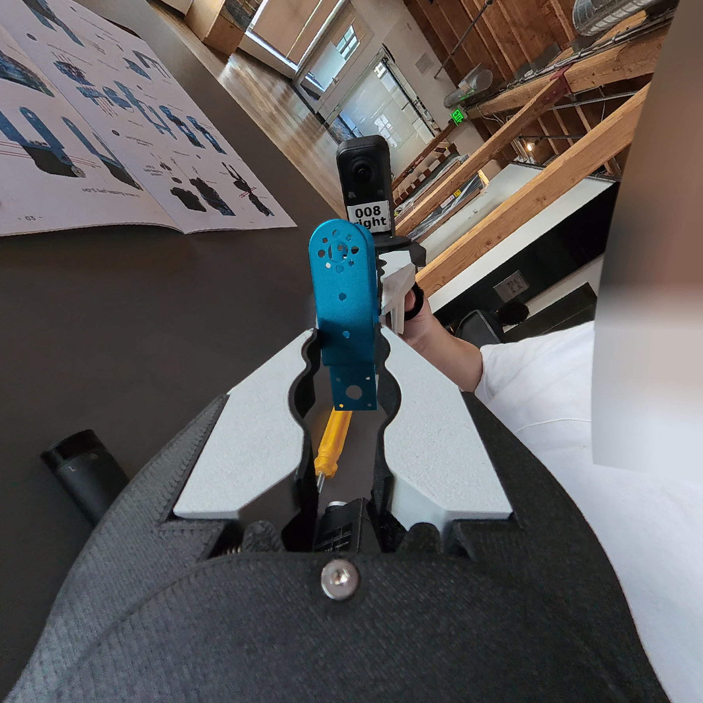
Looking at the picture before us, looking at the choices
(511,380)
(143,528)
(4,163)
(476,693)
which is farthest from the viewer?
(511,380)

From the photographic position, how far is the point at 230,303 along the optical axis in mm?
245

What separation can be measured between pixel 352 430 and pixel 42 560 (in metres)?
0.195

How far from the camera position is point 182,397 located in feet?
0.561

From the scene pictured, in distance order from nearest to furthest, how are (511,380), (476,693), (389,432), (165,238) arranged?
(476,693), (389,432), (165,238), (511,380)

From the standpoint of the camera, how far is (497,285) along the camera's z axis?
4.875 metres

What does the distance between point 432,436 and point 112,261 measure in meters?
0.208

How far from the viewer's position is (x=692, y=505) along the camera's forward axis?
231mm

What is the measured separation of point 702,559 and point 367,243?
31.8 cm

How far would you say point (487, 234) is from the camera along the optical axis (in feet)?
7.668

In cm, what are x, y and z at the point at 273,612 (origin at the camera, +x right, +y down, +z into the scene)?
(-1.1, 3.9, 4.6)

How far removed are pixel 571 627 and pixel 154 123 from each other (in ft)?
1.422

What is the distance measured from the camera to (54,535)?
0.107 metres

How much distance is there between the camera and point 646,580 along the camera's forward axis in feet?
0.763

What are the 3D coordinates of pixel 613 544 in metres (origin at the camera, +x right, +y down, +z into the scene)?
(0.214, 0.158, 0.255)

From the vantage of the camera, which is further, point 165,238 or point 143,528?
point 165,238

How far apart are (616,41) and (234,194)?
4165 millimetres

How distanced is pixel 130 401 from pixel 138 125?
27.2 cm

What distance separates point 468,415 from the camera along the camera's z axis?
86 millimetres

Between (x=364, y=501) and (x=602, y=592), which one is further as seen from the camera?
(x=364, y=501)

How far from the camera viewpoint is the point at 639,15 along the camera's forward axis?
277.8 centimetres

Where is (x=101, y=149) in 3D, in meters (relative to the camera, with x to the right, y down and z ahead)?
(-0.171, -0.138, 0.219)

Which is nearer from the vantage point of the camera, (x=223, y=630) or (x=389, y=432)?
(x=223, y=630)
